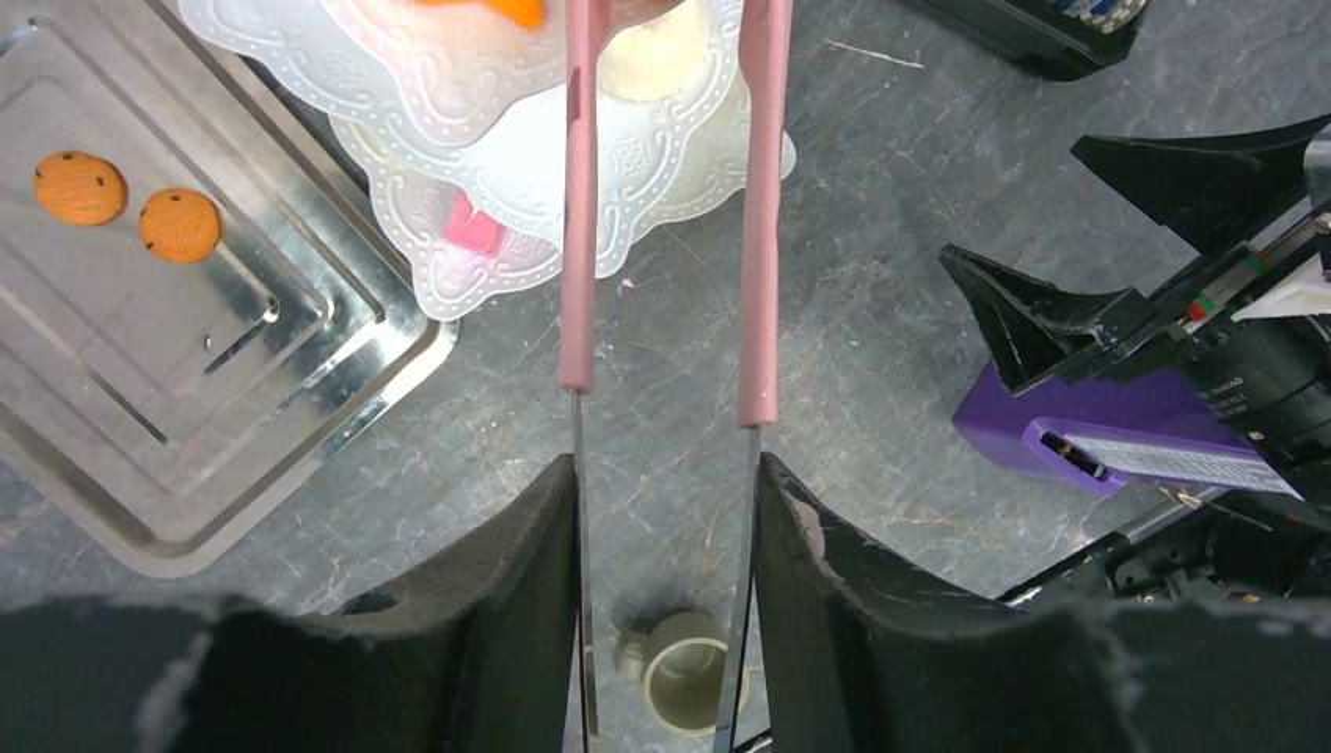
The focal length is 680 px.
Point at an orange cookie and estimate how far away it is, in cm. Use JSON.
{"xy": [80, 189], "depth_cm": 38.2}
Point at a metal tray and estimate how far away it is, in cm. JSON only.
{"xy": [196, 375], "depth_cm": 40.8}
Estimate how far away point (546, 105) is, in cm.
28.3
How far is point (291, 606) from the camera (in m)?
0.435
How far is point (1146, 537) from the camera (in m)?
0.513
